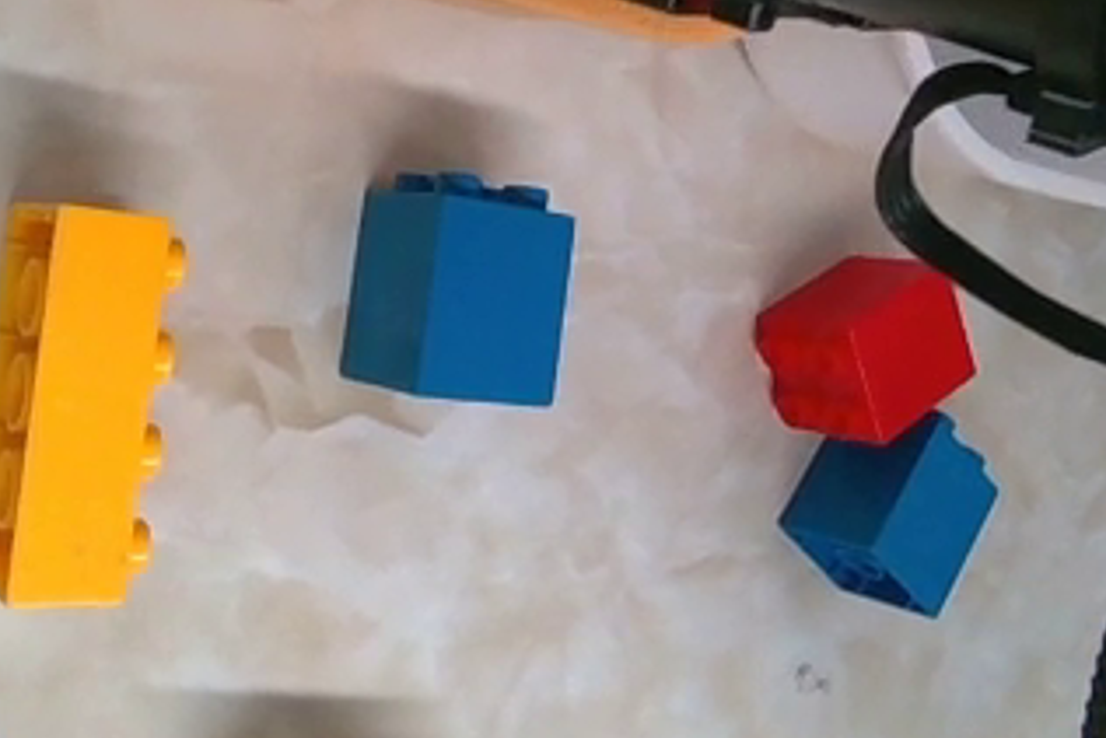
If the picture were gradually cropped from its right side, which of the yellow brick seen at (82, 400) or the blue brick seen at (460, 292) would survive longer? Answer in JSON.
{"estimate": "the yellow brick"}
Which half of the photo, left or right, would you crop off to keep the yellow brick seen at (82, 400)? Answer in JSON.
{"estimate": "right"}
